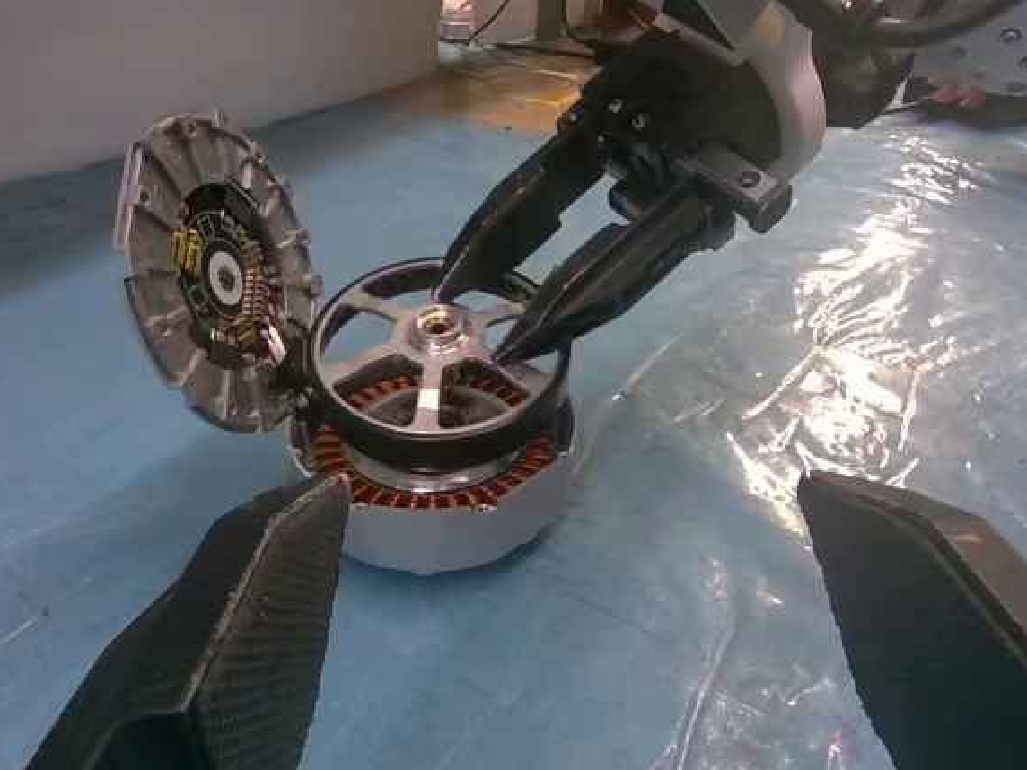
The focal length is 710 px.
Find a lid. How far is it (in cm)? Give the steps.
Pixel: (223, 286)
Opposite edges: (166, 116), (270, 428)
Size in pixels = √((270 − 166)² + (428 − 116)²) = 329 px
Actual size ≈ 8.9 cm
Distance from the camera = focal length × actual size ÷ size in pixels = 710 × 8.9 ÷ 329 = 19.2 cm
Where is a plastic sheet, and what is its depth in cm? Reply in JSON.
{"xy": [631, 690], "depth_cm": 18.1}
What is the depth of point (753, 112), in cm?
19.6
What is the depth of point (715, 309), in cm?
35.6
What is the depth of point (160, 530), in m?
0.231
